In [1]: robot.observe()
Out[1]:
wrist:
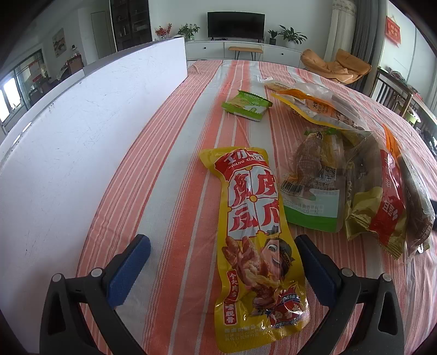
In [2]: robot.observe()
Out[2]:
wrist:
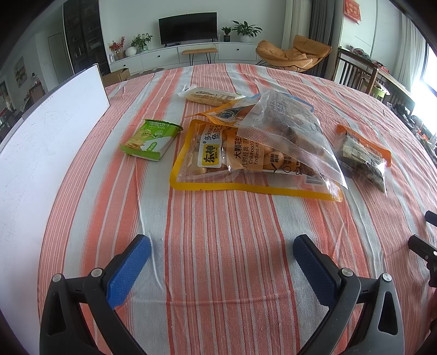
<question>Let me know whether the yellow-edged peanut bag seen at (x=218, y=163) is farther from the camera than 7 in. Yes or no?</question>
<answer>No.</answer>
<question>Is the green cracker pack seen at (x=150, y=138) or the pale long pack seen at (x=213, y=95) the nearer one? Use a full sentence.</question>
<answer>Looking at the green cracker pack seen at (x=150, y=138) and the pale long pack seen at (x=213, y=95), the camera sits closer to the green cracker pack.</answer>
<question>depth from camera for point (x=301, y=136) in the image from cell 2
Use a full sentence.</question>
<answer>The camera is separated from point (x=301, y=136) in the image from cell 2 by 4.8 in.</answer>
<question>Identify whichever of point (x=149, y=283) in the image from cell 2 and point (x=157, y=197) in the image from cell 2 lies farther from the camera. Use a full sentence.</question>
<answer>Of point (x=149, y=283) in the image from cell 2 and point (x=157, y=197) in the image from cell 2, the camera is farther from point (x=157, y=197) in the image from cell 2.</answer>
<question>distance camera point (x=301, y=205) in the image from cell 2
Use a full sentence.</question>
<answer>Relative to the camera, point (x=301, y=205) in the image from cell 2 sits at a depth of 5.1 in.</answer>
